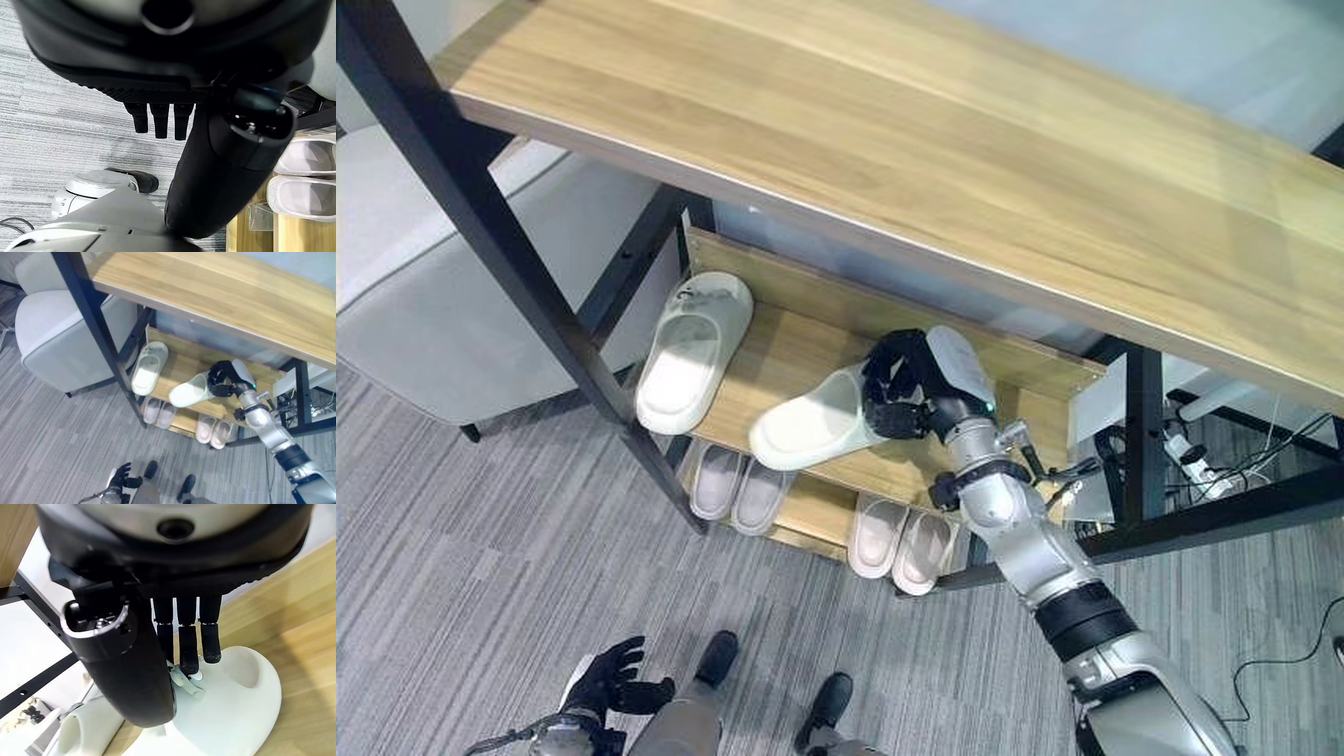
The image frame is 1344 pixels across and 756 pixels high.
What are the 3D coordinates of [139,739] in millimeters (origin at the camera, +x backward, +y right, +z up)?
(-138, -25, -92)

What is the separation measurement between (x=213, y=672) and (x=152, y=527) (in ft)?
0.423

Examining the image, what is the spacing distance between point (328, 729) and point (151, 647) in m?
0.138

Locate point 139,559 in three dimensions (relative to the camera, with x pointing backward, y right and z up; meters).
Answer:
(-0.048, -0.008, 0.023)

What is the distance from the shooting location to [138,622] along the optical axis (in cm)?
6.1

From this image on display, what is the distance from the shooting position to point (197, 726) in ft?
0.365

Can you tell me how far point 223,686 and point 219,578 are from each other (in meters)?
0.103

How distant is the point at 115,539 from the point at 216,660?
4.15 inches

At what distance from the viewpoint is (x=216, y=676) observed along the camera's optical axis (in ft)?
0.461

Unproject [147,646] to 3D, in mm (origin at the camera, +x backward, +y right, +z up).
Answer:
(-65, -8, -5)

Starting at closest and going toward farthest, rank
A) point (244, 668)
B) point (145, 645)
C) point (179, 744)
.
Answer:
point (145, 645), point (179, 744), point (244, 668)

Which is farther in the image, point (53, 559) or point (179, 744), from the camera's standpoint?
point (179, 744)

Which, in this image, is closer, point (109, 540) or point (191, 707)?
point (109, 540)

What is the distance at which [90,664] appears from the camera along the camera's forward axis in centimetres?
6.1

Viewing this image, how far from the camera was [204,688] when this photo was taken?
0.127m

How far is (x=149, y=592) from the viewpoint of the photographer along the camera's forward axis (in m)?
0.061

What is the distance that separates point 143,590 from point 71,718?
321 mm

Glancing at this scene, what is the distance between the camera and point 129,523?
4.1 centimetres

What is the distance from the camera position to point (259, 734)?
11.9cm

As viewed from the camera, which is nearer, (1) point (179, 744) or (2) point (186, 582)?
(2) point (186, 582)

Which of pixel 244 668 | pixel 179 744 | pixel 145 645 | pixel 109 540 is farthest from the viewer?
pixel 244 668

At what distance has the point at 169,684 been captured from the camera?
0.269 feet

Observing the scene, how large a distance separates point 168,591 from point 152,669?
0.033m
